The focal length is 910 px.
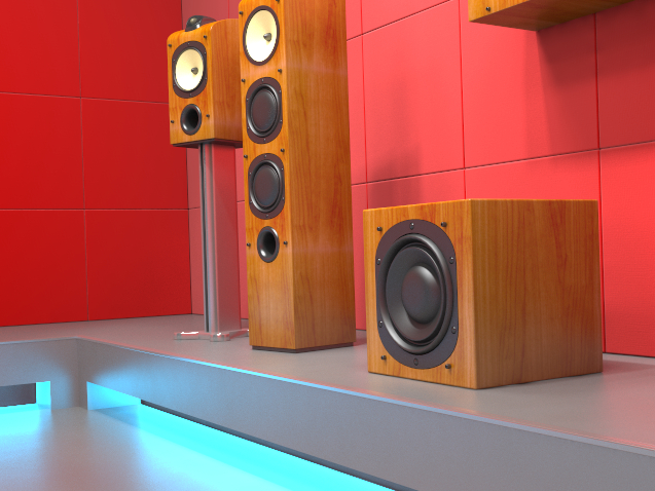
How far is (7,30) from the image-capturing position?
3.92m

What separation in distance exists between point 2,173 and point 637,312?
9.15ft

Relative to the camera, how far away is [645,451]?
3.81 ft

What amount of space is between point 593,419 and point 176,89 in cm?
200

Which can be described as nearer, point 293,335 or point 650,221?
point 650,221

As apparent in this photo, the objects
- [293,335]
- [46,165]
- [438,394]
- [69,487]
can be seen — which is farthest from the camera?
[46,165]

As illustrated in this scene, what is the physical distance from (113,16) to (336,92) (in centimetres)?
199

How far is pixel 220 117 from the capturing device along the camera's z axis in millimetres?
2909

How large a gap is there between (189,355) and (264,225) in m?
0.41

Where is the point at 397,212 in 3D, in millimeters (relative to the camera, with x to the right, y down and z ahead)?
(146, -69, 1902)

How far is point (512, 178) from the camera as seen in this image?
8.14ft

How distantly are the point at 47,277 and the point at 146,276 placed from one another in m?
0.45

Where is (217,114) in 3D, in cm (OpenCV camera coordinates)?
(-35, -42, 290)

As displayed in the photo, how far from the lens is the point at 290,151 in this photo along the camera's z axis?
245cm

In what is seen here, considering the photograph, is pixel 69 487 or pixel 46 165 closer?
pixel 69 487

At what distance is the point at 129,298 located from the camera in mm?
4180

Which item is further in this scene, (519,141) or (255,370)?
(519,141)

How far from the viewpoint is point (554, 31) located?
2342 mm

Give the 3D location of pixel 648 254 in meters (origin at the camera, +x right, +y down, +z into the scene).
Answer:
(0.74, 0.02, 2.11)

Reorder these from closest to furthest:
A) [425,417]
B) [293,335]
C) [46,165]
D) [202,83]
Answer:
[425,417]
[293,335]
[202,83]
[46,165]

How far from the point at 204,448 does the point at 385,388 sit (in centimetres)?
87

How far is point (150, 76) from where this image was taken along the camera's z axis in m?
4.26

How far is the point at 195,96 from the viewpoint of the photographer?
2.93 meters
